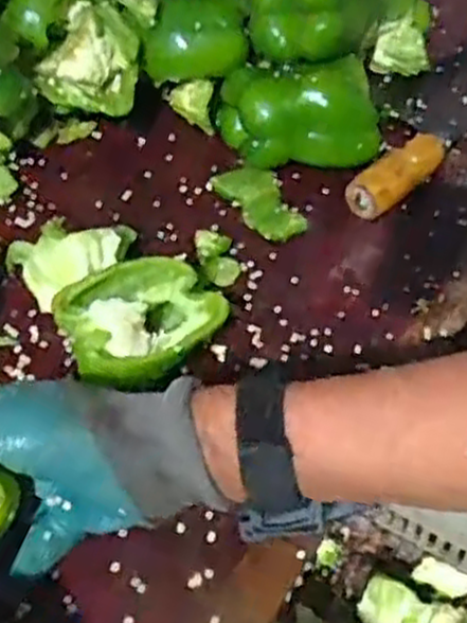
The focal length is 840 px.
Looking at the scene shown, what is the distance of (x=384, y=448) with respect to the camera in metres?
0.341

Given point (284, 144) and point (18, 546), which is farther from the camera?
point (284, 144)

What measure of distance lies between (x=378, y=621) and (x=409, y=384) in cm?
44.2

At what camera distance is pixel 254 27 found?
0.560m

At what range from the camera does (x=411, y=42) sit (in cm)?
60.7

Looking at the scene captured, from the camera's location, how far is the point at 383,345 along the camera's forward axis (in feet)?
1.691

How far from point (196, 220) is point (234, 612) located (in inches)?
9.89

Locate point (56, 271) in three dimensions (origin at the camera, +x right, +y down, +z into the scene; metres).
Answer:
(-0.100, -0.023, 0.488)

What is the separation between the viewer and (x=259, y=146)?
0.564 m

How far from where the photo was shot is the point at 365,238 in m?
0.554

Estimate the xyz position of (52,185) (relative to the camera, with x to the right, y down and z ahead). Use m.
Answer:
(-0.124, -0.087, 0.584)

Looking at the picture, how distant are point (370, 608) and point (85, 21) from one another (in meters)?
0.517

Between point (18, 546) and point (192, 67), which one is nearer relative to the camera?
point (18, 546)

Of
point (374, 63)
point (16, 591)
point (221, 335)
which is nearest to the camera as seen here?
point (16, 591)

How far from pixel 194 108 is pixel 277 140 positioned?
7.3 centimetres

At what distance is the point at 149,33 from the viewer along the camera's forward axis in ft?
1.892

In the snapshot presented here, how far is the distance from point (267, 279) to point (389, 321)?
8.2 centimetres

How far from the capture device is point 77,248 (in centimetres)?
48.3

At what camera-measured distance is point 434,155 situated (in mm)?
578

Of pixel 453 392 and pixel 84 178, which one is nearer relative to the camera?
pixel 453 392

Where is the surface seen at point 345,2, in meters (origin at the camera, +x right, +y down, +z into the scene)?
(0.073, -0.201, 0.528)

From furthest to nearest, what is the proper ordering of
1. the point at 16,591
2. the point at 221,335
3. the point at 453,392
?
1. the point at 221,335
2. the point at 16,591
3. the point at 453,392

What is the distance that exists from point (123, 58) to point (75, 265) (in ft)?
0.539
